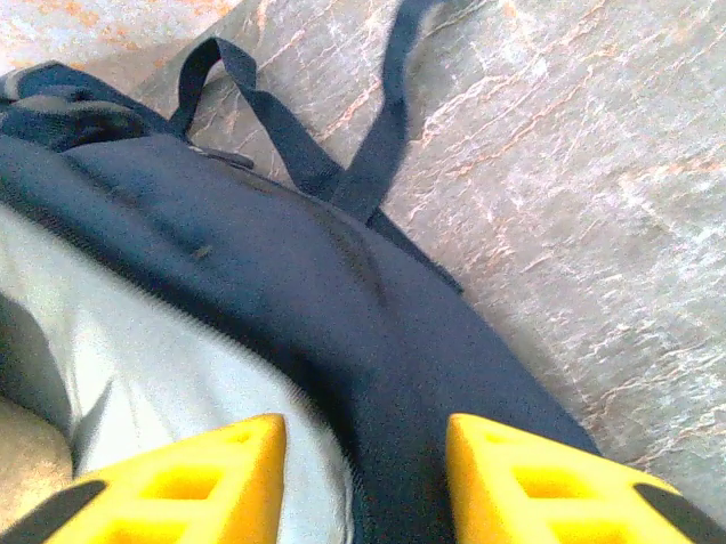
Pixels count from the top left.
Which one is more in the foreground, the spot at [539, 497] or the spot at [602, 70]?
the spot at [539, 497]
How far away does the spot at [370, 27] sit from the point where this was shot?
0.226 metres
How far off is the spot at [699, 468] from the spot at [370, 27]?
0.228 metres
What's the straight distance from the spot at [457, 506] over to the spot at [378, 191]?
0.143 metres
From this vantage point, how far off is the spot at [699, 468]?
0.130 metres
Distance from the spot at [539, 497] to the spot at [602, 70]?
0.156 metres
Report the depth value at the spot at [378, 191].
0.203 metres
